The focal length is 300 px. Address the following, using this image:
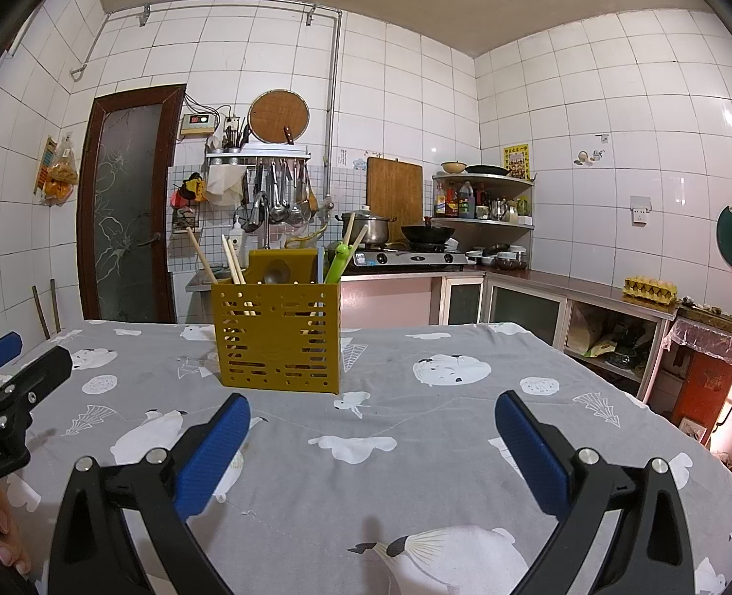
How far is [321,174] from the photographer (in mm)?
1697

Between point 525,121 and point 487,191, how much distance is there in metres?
0.685

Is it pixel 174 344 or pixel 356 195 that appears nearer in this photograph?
pixel 174 344

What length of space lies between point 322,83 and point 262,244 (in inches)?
44.55

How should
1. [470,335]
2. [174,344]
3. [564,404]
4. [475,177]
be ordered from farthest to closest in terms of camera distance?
[475,177] → [470,335] → [174,344] → [564,404]

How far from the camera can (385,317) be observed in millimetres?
1474

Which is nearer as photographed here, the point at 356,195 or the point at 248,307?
the point at 248,307

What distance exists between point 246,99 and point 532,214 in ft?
6.744

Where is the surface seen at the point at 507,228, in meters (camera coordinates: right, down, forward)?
(1.071, -0.533, 2.061)

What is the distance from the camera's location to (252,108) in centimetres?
140.8

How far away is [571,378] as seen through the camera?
1.134 feet

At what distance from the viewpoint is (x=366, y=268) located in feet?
4.686

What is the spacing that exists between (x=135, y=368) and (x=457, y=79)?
9.286 ft

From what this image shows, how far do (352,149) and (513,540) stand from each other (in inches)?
77.81

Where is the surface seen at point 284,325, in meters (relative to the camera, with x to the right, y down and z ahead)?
(-0.093, 0.032, 0.330)

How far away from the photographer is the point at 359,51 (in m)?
1.605

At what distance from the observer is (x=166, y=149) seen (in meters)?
1.264

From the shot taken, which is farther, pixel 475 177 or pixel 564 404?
pixel 475 177

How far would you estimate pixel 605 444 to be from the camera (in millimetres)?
201

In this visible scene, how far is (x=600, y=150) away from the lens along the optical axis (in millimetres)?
1286

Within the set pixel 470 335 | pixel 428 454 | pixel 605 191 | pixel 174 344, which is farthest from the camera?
pixel 605 191

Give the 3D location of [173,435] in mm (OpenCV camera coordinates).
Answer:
(-192, 135, 229)

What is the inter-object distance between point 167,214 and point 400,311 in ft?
4.579
